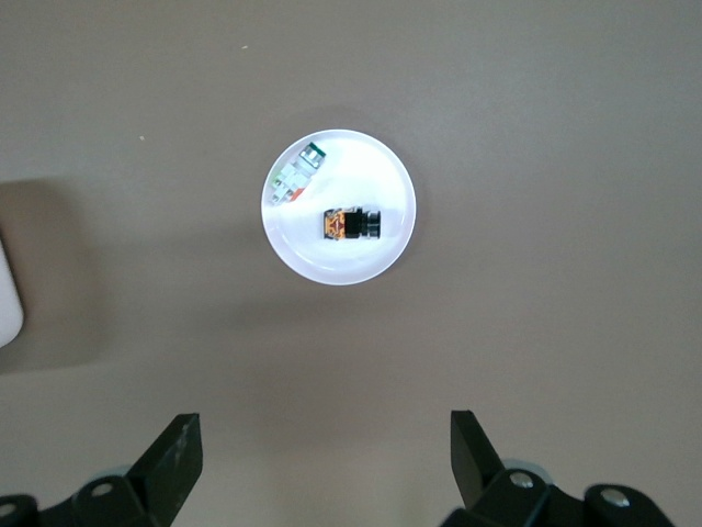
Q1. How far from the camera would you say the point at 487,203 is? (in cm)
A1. 51.0

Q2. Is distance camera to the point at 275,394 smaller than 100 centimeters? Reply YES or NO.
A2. YES.

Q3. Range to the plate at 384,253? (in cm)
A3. 52.4

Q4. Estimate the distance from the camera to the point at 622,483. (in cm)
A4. 58.2

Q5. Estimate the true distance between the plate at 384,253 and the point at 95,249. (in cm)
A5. 37.7

